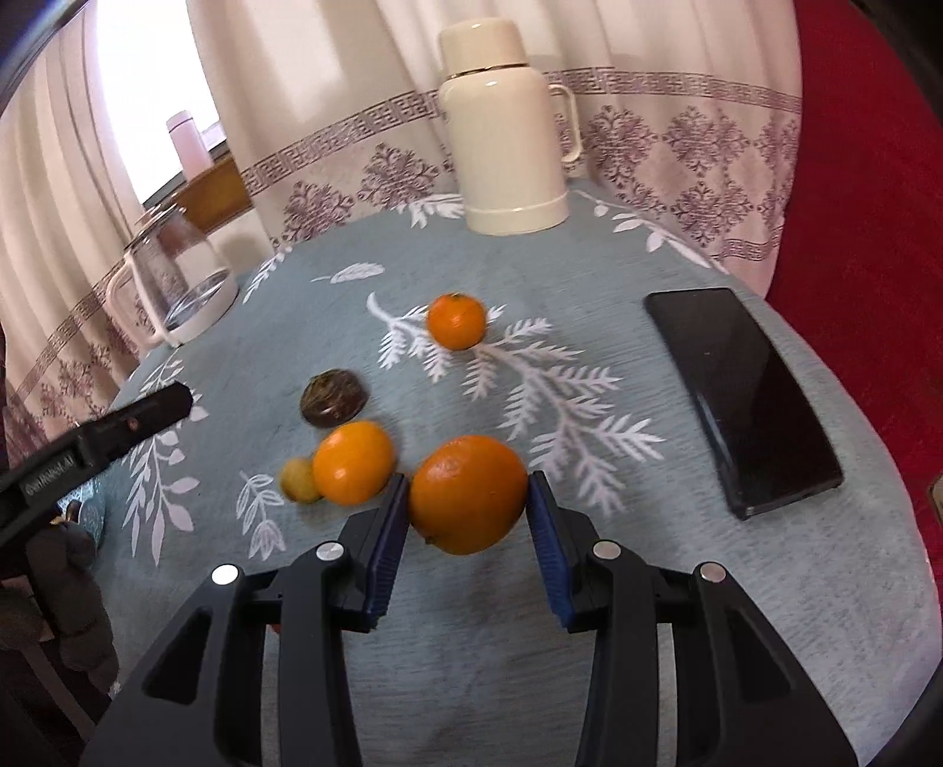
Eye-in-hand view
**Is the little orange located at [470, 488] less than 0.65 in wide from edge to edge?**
no

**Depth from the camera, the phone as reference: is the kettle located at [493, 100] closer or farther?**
farther

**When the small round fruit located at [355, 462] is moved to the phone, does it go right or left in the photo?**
right

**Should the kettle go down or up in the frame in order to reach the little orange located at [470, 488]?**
down

